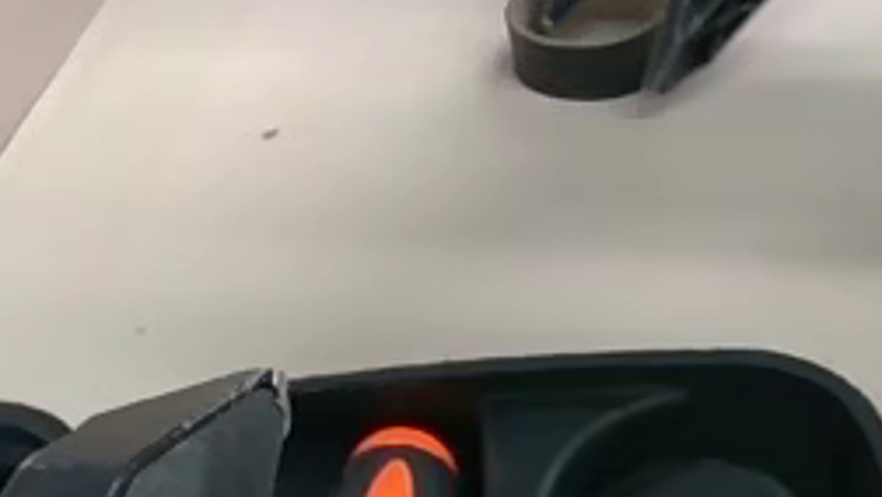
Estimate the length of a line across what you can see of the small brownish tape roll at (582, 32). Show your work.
True size ~ 4.3 cm
Opposite edges: (507, 41), (664, 23)
Apparent size = sqrt((664 - 507)**2 + (41 - 23)**2) = 158 px
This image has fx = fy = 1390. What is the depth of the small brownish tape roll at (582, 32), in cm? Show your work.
Depth = focal length * true size / apparent size = 1390 * 4.3 / 158 = 37.8 cm
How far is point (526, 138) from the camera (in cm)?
36.8
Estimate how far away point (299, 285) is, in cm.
33.1
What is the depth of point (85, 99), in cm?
41.5
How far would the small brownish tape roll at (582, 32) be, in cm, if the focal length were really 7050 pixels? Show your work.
Depth = focal length * true size / apparent size = 7050 * 4.3 / 158 = 191.9 cm
